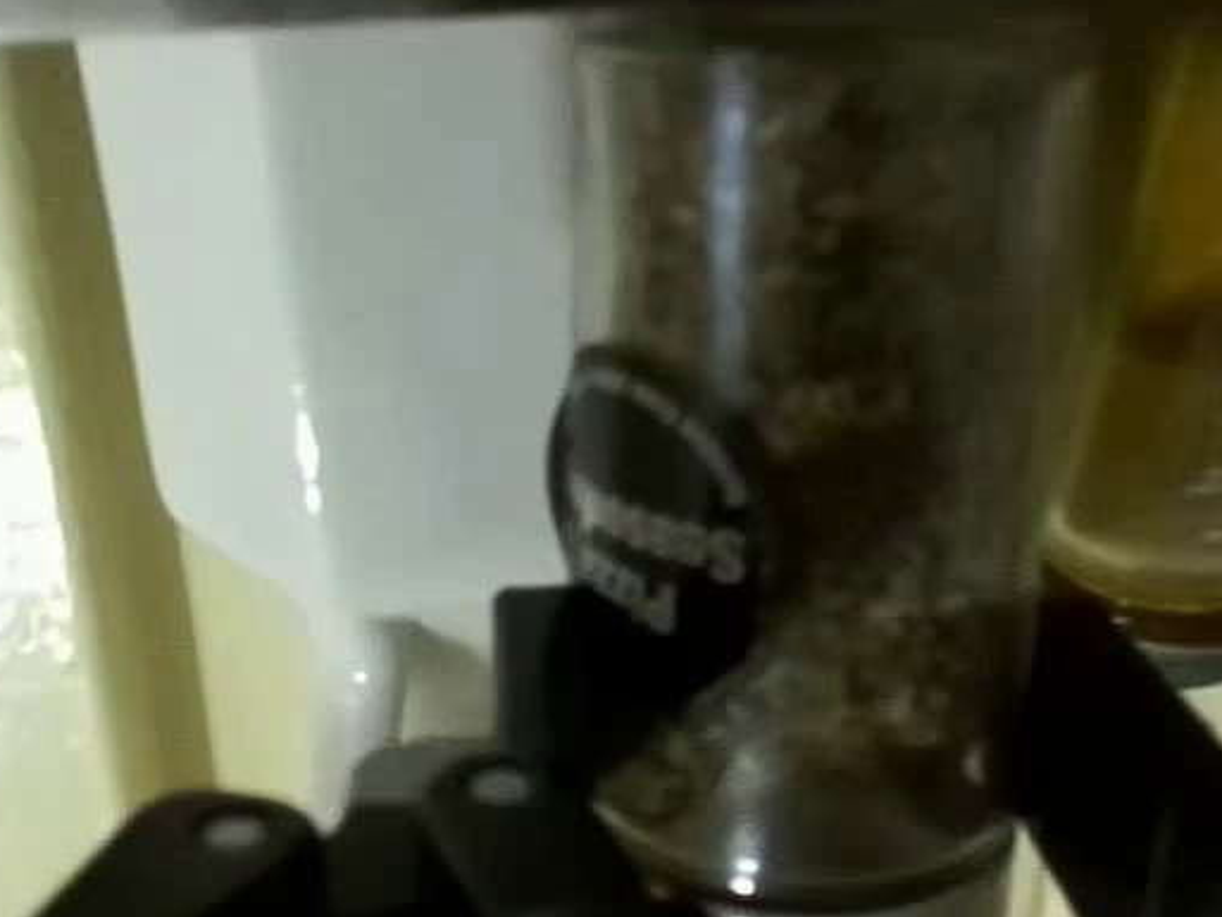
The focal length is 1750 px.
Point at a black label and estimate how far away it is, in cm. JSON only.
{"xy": [644, 451], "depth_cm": 14.1}
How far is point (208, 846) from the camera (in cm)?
11.5
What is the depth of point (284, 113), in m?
0.155
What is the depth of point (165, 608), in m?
0.248
